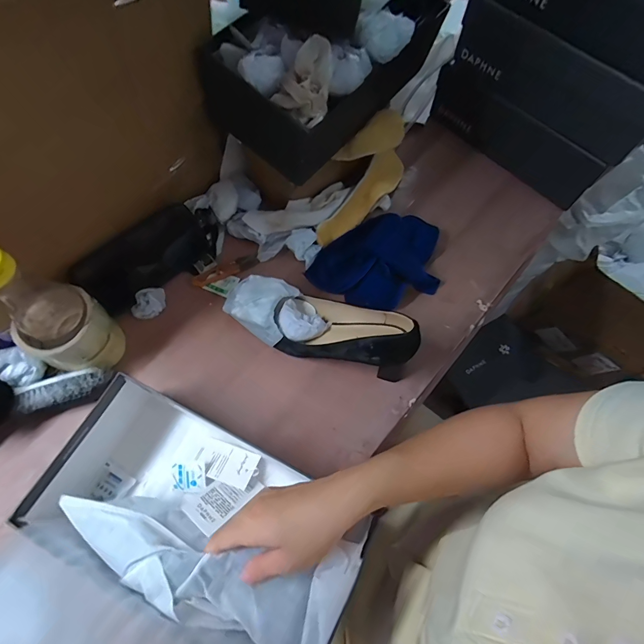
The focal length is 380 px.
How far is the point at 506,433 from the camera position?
34.5 centimetres

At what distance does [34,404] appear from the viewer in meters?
0.435

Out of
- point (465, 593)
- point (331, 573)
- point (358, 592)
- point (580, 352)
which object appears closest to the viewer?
point (465, 593)

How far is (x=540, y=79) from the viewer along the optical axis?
546mm

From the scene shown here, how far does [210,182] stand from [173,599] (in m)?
0.505

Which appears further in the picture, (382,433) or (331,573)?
(382,433)

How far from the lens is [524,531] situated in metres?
0.266

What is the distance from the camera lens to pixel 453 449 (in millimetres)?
340

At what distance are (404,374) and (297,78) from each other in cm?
35.6

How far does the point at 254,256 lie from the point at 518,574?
46.4 cm

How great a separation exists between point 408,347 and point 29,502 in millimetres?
393

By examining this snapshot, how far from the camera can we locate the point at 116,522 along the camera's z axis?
34.1 cm

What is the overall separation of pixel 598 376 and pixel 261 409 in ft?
3.699

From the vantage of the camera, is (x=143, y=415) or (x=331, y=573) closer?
(x=331, y=573)

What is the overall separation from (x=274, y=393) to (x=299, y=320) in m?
0.099

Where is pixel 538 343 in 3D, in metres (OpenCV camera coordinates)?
(0.675, 0.066, 1.177)

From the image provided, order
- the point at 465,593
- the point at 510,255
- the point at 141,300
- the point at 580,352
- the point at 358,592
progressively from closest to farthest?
the point at 465,593, the point at 358,592, the point at 141,300, the point at 510,255, the point at 580,352

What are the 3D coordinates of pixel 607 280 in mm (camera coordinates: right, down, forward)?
(690, -100, 915)

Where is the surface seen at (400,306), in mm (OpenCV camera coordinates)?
(108, -21, 519)

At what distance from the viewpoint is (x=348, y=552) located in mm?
315

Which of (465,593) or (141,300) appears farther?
(141,300)

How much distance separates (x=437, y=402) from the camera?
1114 millimetres

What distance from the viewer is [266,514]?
0.300 m
